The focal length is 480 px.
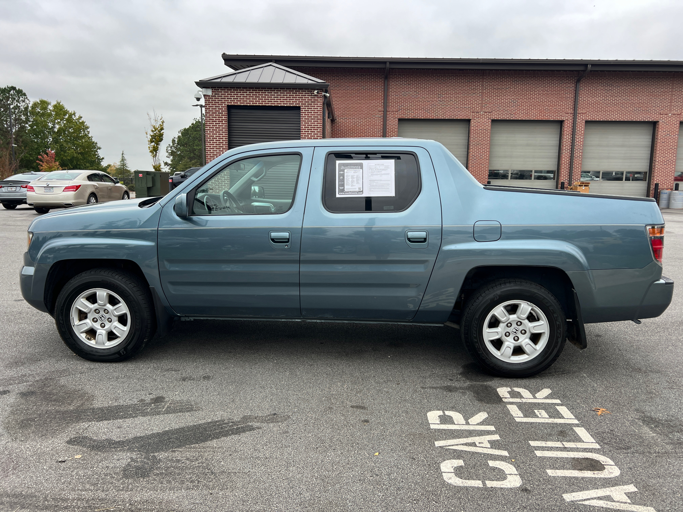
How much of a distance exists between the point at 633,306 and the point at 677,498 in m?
1.66

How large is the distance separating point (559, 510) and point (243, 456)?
163 cm

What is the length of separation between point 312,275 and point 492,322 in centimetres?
147

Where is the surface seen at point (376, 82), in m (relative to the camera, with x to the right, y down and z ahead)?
(1.72, -8.44, 23.28)

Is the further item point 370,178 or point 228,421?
point 370,178

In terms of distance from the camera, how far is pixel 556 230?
11.7 feet

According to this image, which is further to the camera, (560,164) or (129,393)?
(560,164)

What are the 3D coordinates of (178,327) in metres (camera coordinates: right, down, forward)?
(-1.74, 0.76, 5.09)

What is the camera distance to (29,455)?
267 centimetres

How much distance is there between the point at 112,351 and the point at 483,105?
74.1ft

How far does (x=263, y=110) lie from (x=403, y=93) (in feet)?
29.4

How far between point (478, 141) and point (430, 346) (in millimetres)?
20673

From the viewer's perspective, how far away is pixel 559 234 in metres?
3.58

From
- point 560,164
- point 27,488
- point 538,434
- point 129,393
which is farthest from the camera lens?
point 560,164

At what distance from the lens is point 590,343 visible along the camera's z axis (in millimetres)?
4656

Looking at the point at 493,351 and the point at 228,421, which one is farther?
the point at 493,351

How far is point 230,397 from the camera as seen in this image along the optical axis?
11.2 feet

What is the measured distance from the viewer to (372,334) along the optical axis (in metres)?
4.89

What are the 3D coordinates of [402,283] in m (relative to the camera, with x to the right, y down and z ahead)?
(0.47, 0.21, 3.72)

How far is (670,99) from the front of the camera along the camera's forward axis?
76.6 ft

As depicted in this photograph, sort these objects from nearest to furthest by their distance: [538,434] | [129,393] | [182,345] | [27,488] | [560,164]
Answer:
1. [27,488]
2. [538,434]
3. [129,393]
4. [182,345]
5. [560,164]

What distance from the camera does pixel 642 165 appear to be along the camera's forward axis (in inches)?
955

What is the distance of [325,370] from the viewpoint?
3908 millimetres
